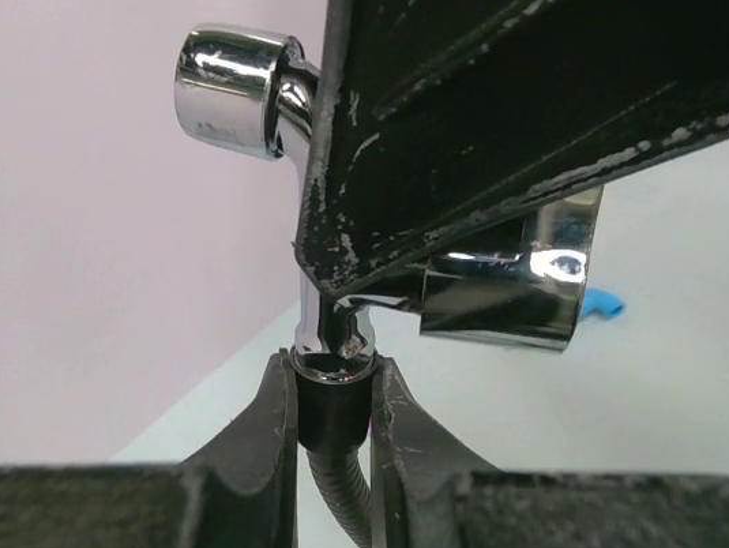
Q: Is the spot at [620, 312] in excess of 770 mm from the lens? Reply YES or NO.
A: NO
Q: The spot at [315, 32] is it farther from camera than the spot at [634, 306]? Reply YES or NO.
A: YES
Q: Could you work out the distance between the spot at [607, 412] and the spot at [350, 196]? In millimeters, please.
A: 422
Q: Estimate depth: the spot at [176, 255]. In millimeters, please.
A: 656
